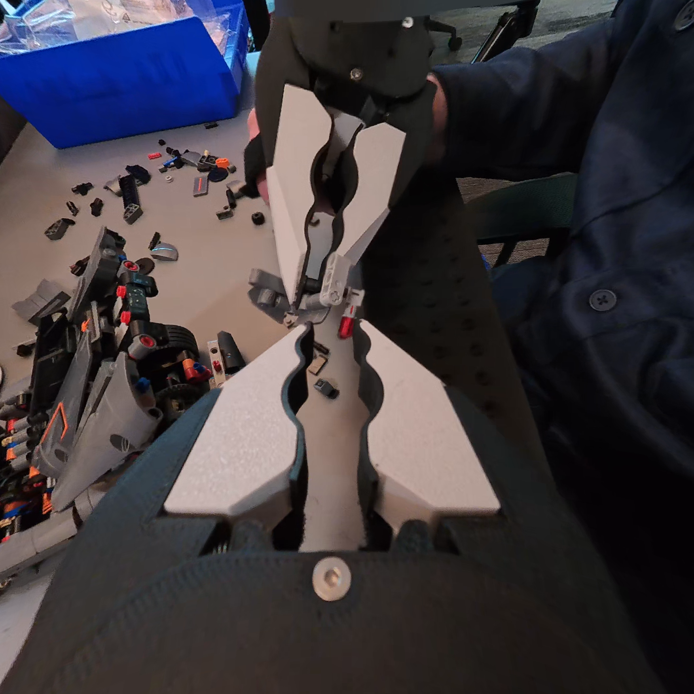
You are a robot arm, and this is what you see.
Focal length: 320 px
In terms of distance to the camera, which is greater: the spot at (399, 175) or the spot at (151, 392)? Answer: The spot at (399, 175)
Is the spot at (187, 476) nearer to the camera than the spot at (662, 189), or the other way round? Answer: The spot at (187, 476)
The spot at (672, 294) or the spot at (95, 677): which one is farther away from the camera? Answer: The spot at (672, 294)
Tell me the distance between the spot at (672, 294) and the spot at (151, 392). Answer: 282 millimeters
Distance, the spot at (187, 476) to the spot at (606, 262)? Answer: 270 millimeters
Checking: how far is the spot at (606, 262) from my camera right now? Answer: 220 millimeters
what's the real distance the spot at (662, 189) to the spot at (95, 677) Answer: 323 millimeters
